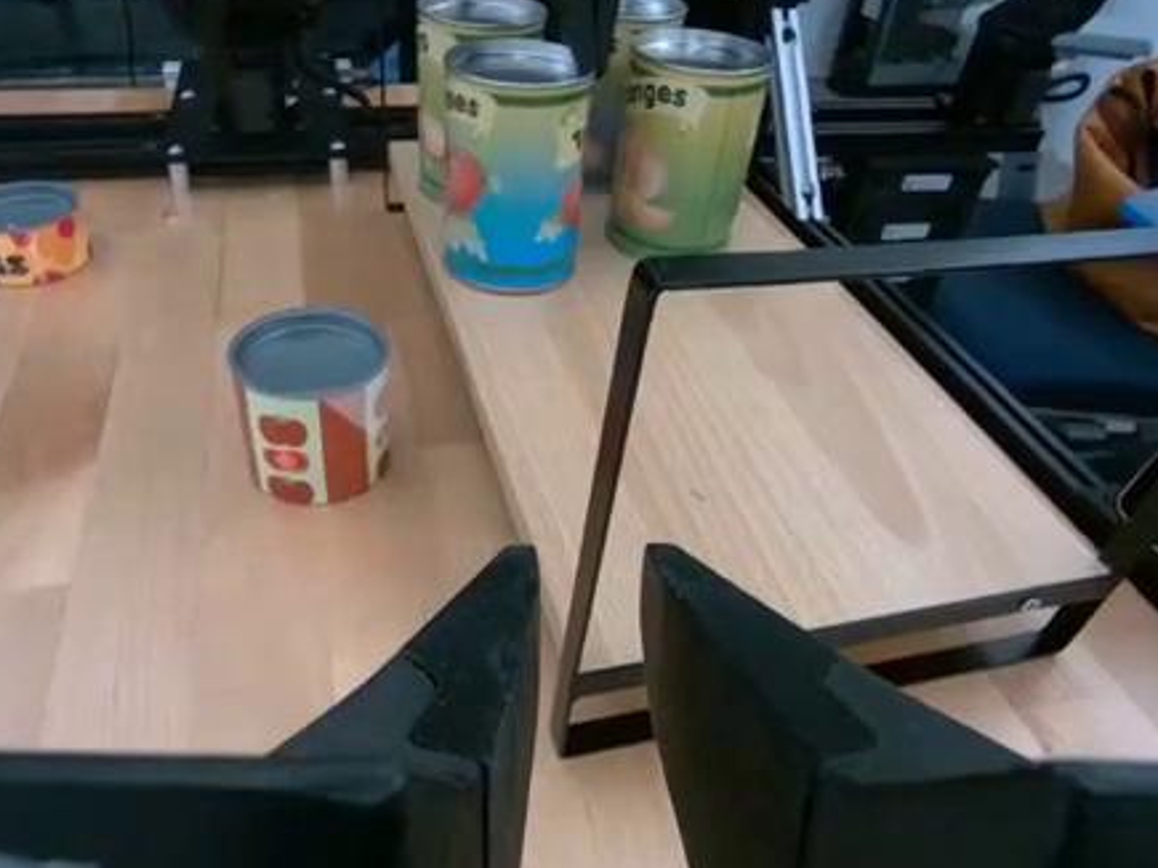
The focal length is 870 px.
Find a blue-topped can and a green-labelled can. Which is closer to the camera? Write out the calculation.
Blue-topped can: pixel (517, 89), depth ≈ 35.0 cm
Green-labelled can: pixel (696, 70), depth ≈ 38.5 cm
Comparison: 35.0 < 38.5
Answer: blue-topped can
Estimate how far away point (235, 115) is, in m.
0.581
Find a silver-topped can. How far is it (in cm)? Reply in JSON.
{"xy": [648, 9], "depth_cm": 46.4}
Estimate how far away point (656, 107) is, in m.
0.405
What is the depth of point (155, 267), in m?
0.499
